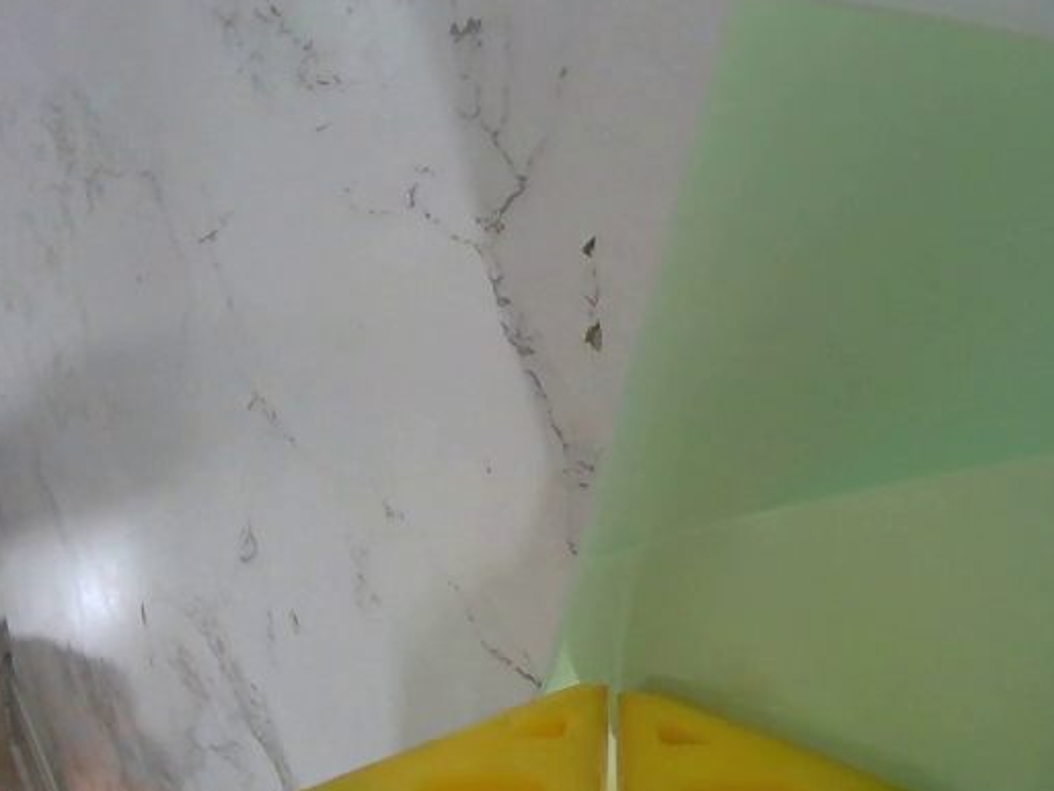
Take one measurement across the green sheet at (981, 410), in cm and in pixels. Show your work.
Physical size ≈ 6.0 cm
Edges: (910, 786), (1051, 43)
Size in the image = √((1051 - 910)² + (786 - 43)²) = 756 px
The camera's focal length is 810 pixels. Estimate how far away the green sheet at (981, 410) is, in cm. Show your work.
Distance from the camera = focal length × physical size / size in the image = 810 × 6.0 / 756 = 6.4 cm
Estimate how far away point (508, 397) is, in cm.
10.7
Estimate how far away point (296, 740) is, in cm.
18.1
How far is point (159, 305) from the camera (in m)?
0.213
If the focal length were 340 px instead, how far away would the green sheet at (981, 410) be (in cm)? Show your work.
Distance from the camera = focal length × physical size / size in the image = 340 × 6.0 / 756 = 2.7 cm
